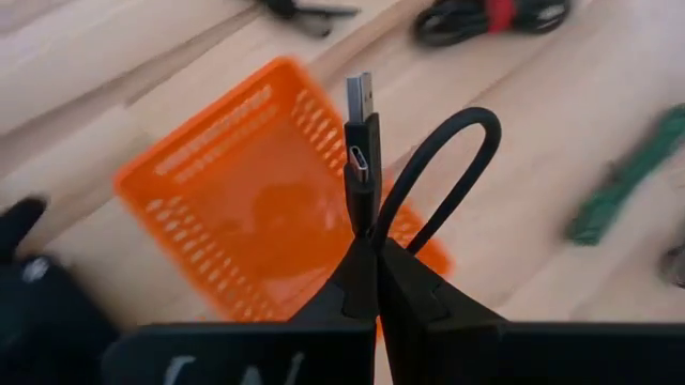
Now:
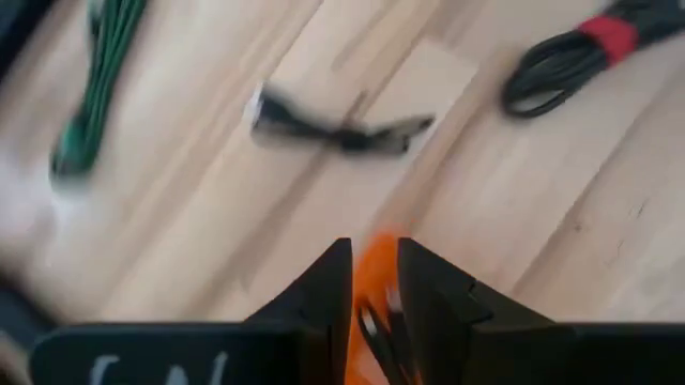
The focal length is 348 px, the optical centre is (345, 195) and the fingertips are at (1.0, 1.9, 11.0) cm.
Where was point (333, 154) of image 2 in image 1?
[260, 10]
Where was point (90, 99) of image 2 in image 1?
out of view
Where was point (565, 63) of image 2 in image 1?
[465, 13]
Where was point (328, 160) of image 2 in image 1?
[254, 14]
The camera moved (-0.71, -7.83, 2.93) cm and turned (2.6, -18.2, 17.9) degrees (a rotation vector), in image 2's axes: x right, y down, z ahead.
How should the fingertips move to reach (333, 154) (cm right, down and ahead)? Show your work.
In image 1: (260, 10)
Lens distortion: small
Without the rotation = (260, 10) rotated by (-2.6, 18.2, -17.9) degrees = (325, 54)
Parallax in y = 54 - 154 = -100 px
Pixels from centre = 54 - 195 = -141 px
Depth = (focal length * move down - pixels from centre * move ahead) / parallax = (348 * (-7.83) - (-141) * 2.93) / (-100) = (-2724.84 - (-413.13)) / (-100) = -2311.71 / (-100) = 23.1 cm
Right of the camera = (x - centre x) * depth / focal length = (333 - 345) * 23.1 / 348 = -0.8 cm
Down from the camera = (y - centre y) * depth / focal length = (154 - 195) * 23.1 / 348 = -2.7 cm
Offset = (right, down, depth) - fingertips = (-0.8, -2.7, 23.1) - (1.0, 1.9, 11.0) = (-1.8, -4.6, 12.1) cm
Between the fingers? no
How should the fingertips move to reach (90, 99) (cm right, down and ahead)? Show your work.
In image 1: out of view, so can't triangulate
Depth ~ 24.5 cm
Right of the camera ~ -18.2 cm
Down from the camera ~ -6.8 cm
Offset = (right, down, depth) - fingertips = (-18.2, -6.8, 24.5) - (1.0, 1.9, 11.0) = (-19.2, -8.7, 13.5) cm
Between the fingers? no
